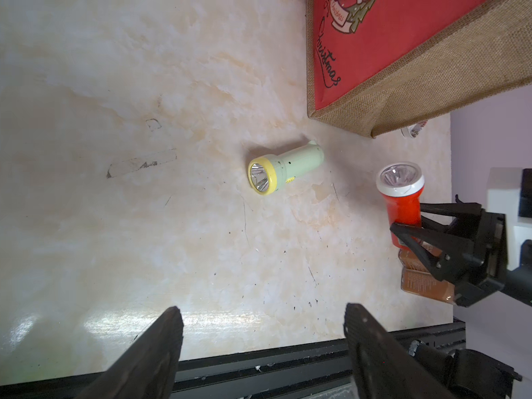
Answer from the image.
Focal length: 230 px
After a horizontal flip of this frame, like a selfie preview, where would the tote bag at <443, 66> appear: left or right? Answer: left
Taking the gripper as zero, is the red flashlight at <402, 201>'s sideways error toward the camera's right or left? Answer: right
